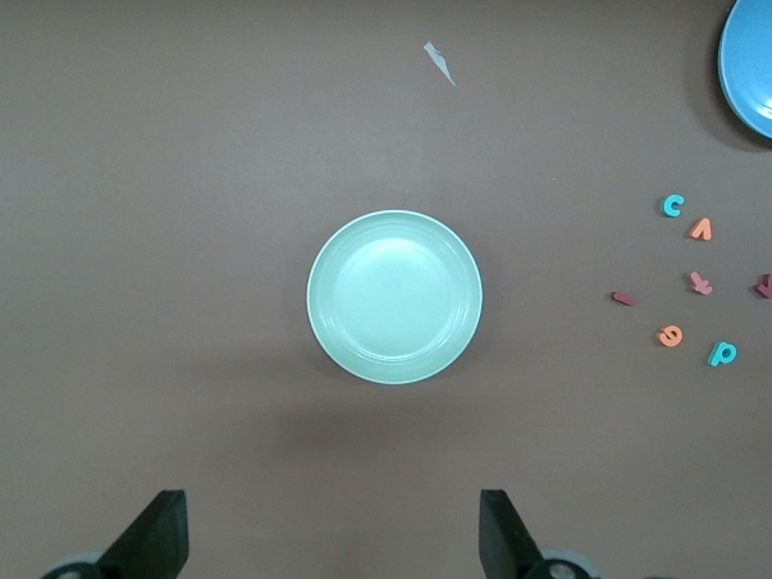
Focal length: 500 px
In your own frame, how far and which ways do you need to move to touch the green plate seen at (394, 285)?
0.043 m right, 0.058 m up and 0.420 m forward.

